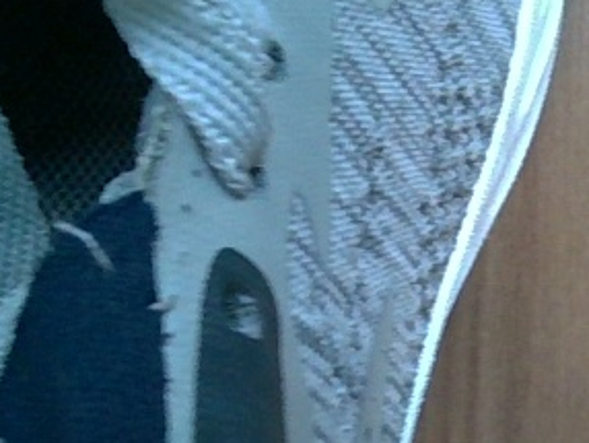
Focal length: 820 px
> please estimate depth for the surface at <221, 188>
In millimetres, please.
around 71 millimetres
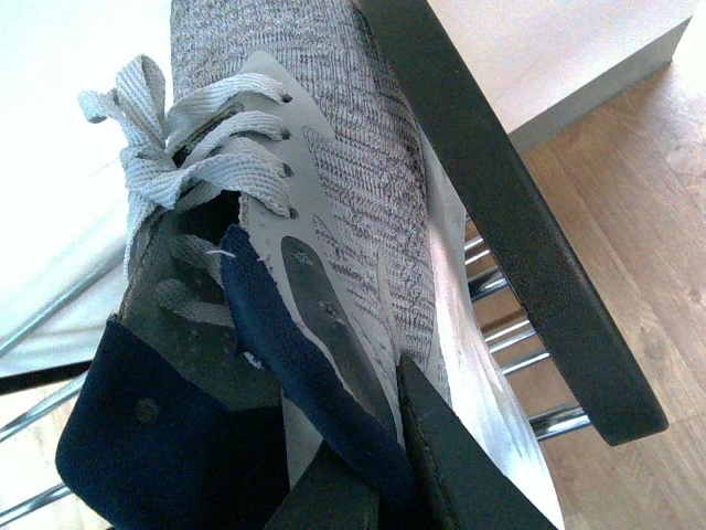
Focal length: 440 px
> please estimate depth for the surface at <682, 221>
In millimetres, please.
around 575 millimetres
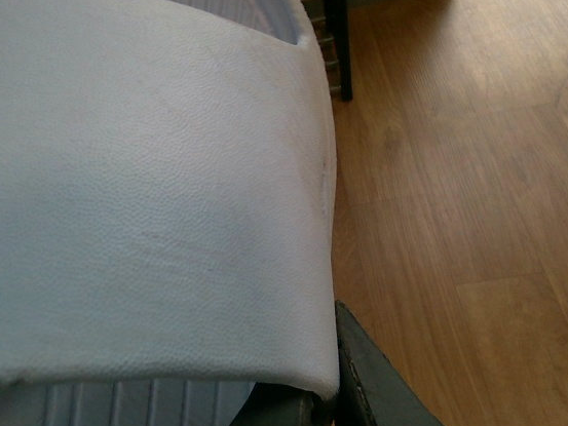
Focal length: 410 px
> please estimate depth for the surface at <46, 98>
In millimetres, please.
around 67 millimetres
